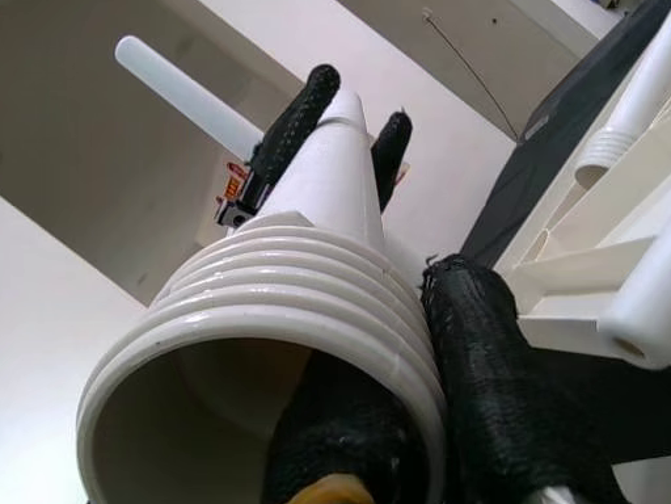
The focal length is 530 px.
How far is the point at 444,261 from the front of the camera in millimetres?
87

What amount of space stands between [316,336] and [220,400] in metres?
0.05

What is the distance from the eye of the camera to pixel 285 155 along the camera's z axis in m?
0.26

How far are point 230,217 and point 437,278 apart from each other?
22.0 cm

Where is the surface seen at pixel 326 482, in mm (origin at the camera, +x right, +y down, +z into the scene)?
(-1, 26, 60)

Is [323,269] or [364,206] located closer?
[323,269]

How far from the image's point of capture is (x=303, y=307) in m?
0.06

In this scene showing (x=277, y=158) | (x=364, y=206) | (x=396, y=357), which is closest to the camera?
(x=396, y=357)

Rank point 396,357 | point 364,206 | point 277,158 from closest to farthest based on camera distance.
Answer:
point 396,357 → point 364,206 → point 277,158

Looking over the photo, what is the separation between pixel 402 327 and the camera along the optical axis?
0.07 m

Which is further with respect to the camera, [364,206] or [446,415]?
[364,206]

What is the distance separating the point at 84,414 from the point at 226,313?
2.3cm

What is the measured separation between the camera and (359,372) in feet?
0.20

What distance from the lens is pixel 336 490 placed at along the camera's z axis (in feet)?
0.20

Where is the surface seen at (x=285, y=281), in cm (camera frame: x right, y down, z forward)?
(-0.6, 0.4, 6.6)

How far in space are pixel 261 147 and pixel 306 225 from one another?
0.19 metres

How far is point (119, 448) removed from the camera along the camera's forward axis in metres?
0.07

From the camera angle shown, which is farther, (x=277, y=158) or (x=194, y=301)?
(x=277, y=158)

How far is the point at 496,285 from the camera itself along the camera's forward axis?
0.259 ft

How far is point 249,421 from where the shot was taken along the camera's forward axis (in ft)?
0.33

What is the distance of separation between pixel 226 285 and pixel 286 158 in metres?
0.20

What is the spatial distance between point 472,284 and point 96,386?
2.05 inches

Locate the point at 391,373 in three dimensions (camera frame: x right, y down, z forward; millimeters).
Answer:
(6, 14, 60)
